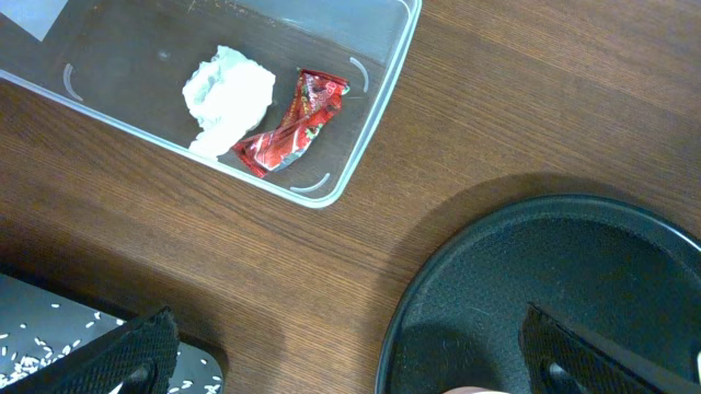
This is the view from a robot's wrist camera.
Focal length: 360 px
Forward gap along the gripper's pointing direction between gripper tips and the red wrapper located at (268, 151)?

about 0.213 meters

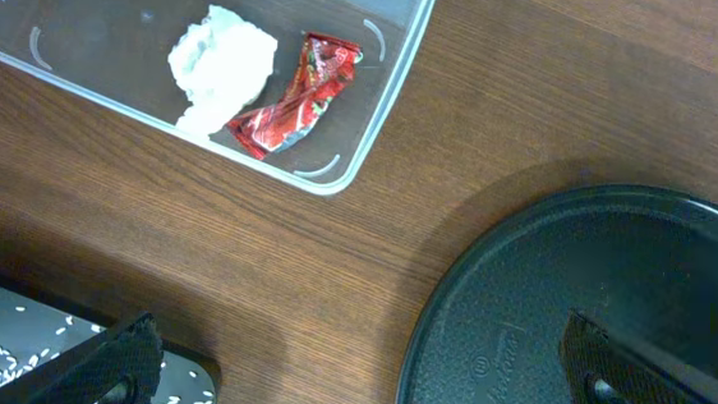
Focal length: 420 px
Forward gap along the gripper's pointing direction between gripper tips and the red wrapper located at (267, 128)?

about 0.214 meters

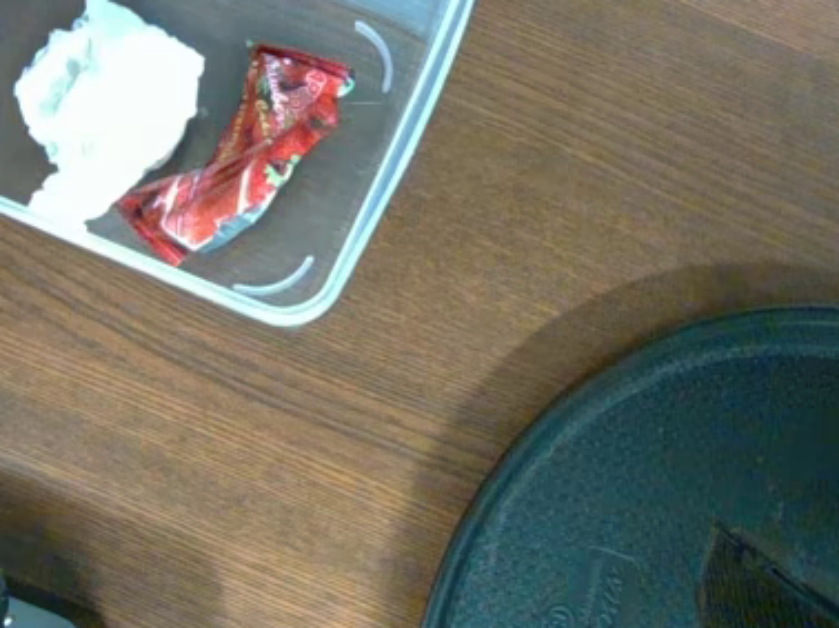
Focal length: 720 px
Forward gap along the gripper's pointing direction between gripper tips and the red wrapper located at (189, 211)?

about 0.214 meters

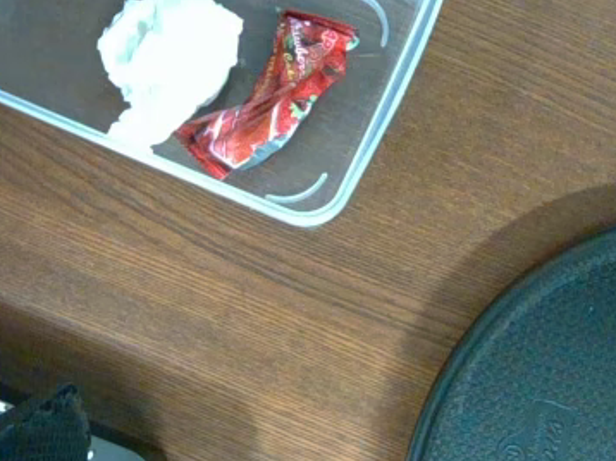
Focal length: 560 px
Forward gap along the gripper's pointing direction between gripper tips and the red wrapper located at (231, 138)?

about 0.215 meters

